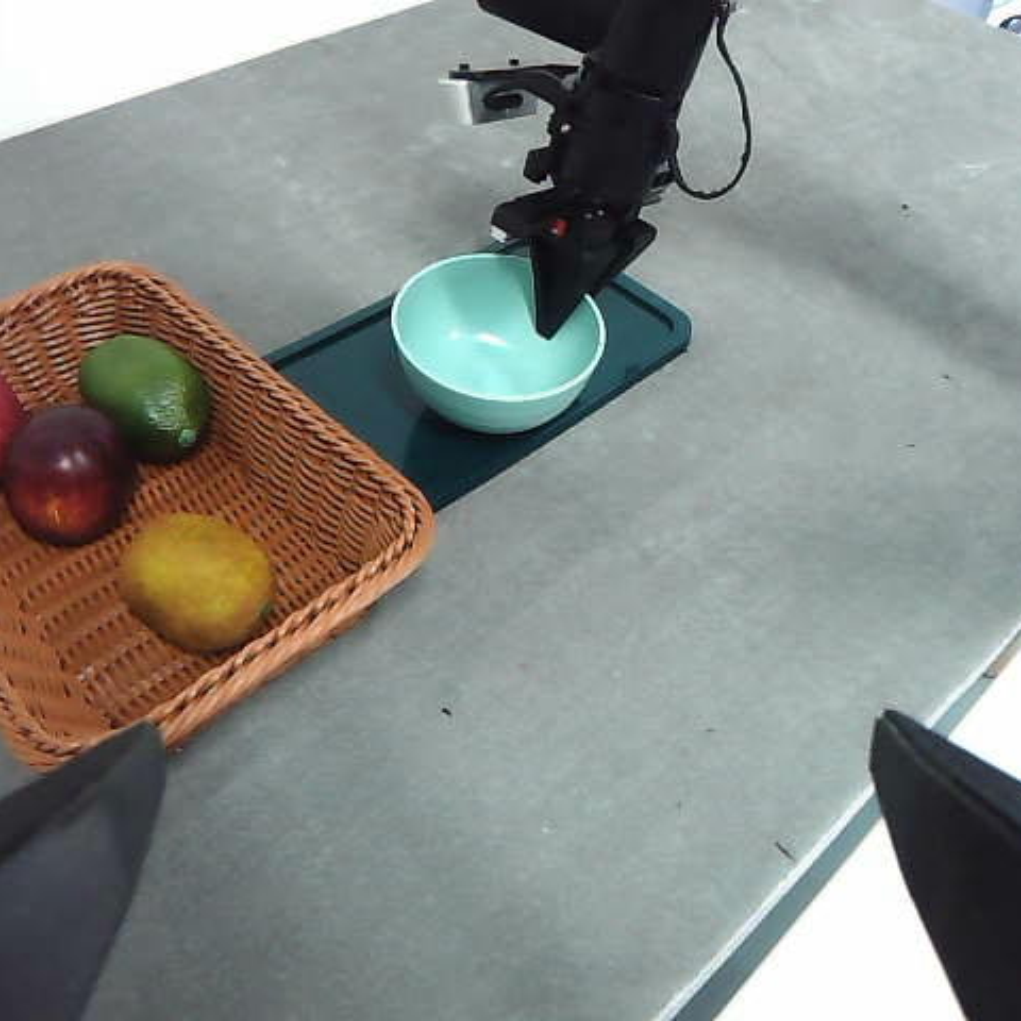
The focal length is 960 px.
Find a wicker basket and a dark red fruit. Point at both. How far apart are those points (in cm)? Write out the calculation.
Wicker basket: at (326, 479), depth: about 47.9 cm
Dark red fruit: at (67, 471), depth: about 45.7 cm
Difference in the image plane: about 11.7 cm
Depth difference = 47.9 - 45.7 = 2.2 cm
Total distance = sqrt(difference in the image plane^2 + depth difference^2) = sqrt(11.7^2 + 2.2^2) = 11.9 cm
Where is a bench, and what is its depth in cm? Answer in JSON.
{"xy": [720, 554], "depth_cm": 51.0}
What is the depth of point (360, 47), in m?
0.896
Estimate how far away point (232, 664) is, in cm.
38.9
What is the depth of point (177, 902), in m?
0.386
